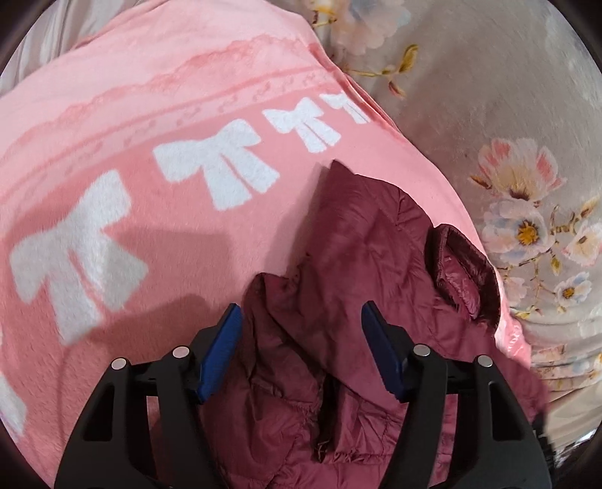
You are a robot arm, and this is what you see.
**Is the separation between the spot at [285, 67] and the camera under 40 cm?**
yes

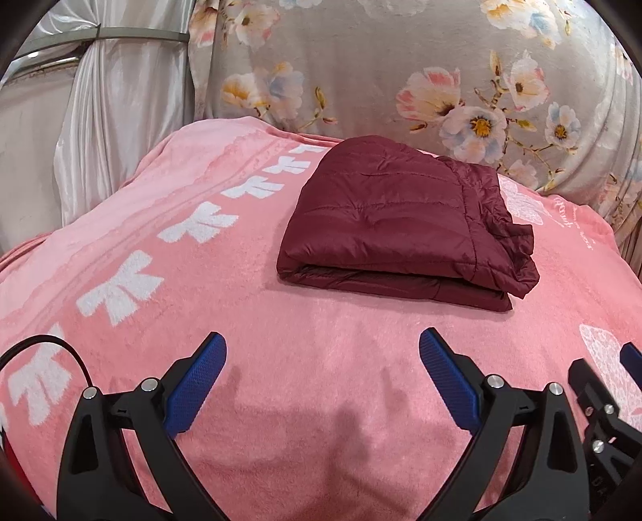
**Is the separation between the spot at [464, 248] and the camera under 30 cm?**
yes

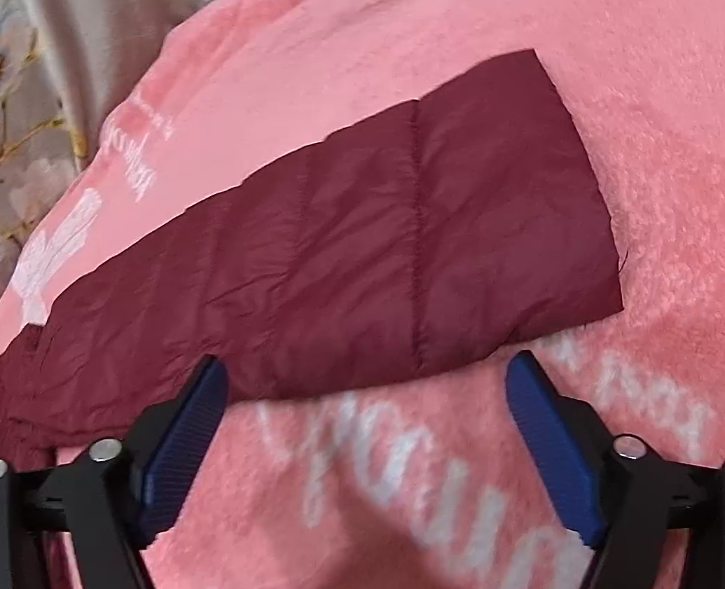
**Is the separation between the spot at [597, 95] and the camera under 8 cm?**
no

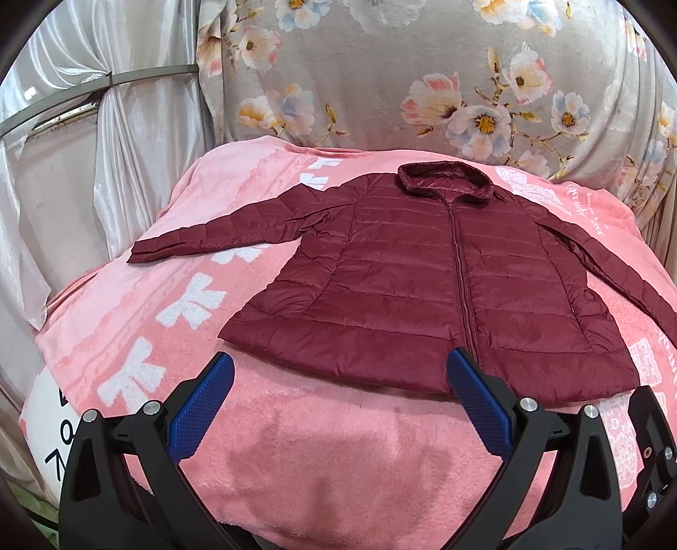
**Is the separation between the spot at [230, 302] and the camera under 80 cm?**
yes

